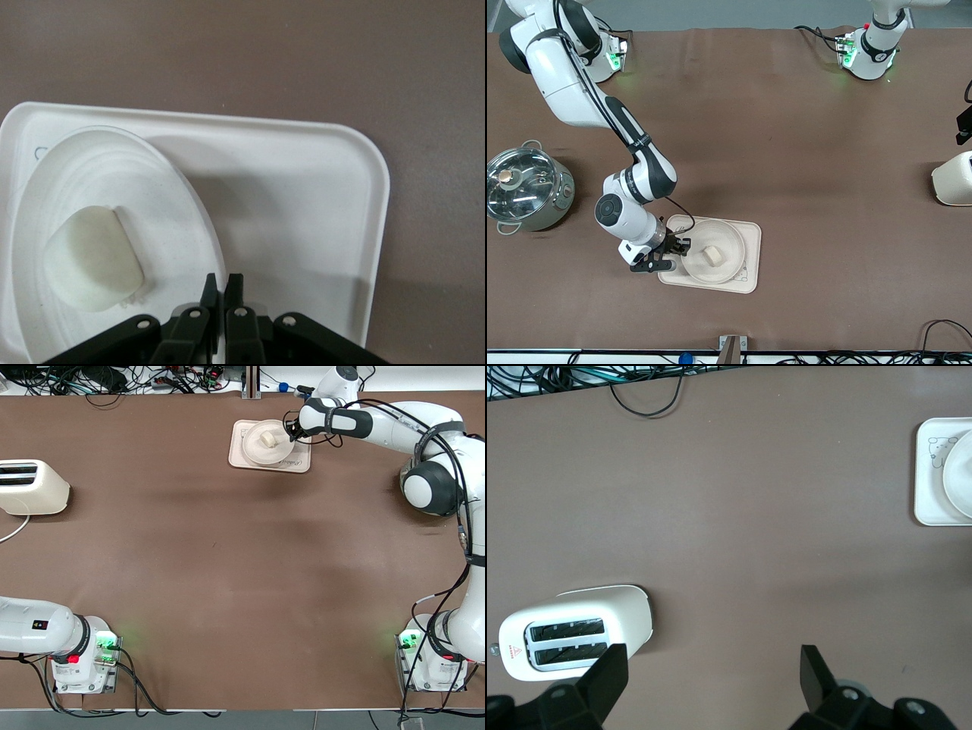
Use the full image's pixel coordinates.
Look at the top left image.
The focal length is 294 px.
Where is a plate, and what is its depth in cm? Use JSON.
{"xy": [129, 174], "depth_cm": 19.4}
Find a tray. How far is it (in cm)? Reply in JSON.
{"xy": [303, 212], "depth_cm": 18.0}
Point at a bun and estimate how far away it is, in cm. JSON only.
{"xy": [92, 258], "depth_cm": 17.6}
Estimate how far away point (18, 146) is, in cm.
26.0
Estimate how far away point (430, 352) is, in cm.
16.1
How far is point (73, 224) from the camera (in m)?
0.180
